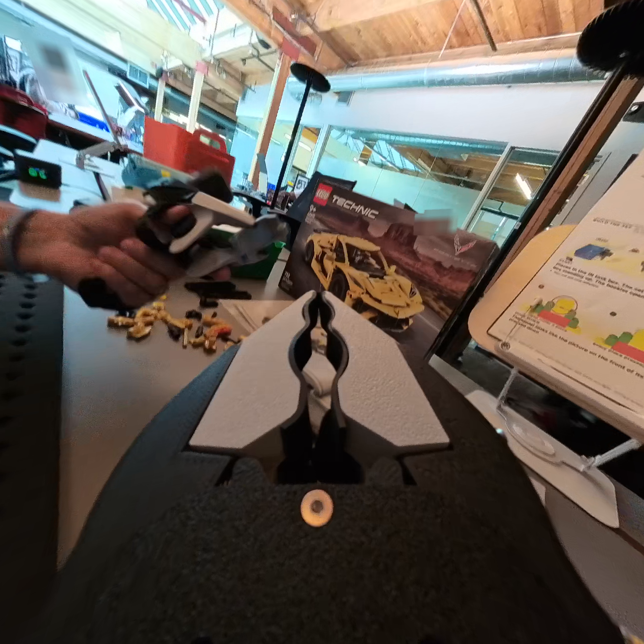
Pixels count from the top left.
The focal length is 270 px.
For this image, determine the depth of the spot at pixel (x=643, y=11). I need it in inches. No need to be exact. 38 in
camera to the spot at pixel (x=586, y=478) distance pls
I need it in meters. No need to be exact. 0.41 m
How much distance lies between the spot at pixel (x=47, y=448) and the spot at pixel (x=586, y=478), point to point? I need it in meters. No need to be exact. 0.65 m
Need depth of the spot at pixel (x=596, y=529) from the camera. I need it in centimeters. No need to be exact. 32 cm
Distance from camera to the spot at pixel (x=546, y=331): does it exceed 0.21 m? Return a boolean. true
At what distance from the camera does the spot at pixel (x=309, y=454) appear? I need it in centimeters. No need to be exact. 25 cm
